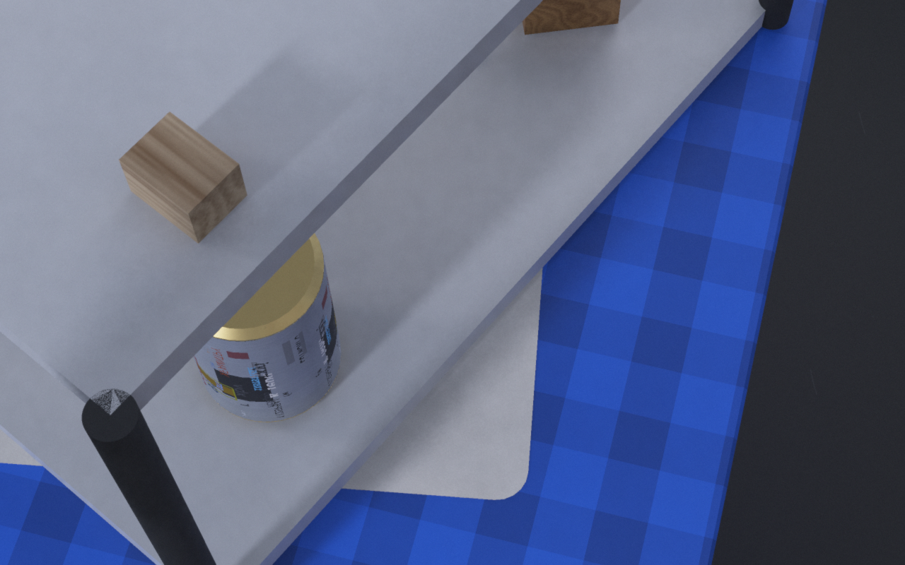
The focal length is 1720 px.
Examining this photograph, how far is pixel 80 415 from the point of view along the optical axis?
2.904ft

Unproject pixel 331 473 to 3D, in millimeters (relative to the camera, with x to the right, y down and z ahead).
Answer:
(-61, 97, 868)

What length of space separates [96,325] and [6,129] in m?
0.09

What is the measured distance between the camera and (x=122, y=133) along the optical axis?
25.83 inches

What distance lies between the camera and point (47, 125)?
65.8cm

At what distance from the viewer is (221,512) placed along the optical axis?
0.86 meters

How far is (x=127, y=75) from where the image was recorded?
26.29 inches

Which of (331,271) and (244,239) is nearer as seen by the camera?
(244,239)

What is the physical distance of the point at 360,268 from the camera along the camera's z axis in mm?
919

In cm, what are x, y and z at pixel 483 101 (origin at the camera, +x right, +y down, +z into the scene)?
(1.8, -10.2, 96.4)

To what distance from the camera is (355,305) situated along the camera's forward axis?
0.91 m

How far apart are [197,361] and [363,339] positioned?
9.8 centimetres

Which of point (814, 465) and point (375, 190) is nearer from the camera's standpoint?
point (375, 190)

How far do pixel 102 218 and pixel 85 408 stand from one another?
7.6 cm

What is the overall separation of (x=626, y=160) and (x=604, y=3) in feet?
0.30

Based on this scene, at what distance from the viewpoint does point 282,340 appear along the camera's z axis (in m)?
0.80

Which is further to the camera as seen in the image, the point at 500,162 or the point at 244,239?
the point at 500,162
